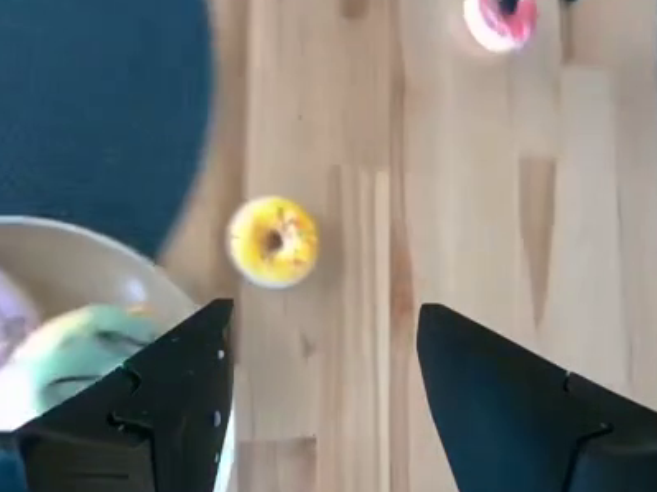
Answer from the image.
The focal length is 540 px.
Best lateral move for the gripper to line up with the green-frosted donut located at 83,357: left.
Gripper direction (vertical, image) to get closer to the green-frosted donut located at 83,357: down.
